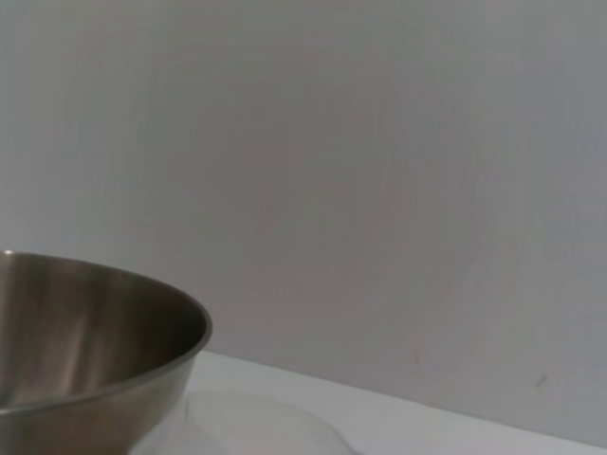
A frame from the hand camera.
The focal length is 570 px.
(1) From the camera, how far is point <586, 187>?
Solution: 0.369 m.
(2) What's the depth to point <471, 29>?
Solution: 0.371 m.
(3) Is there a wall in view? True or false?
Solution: True.
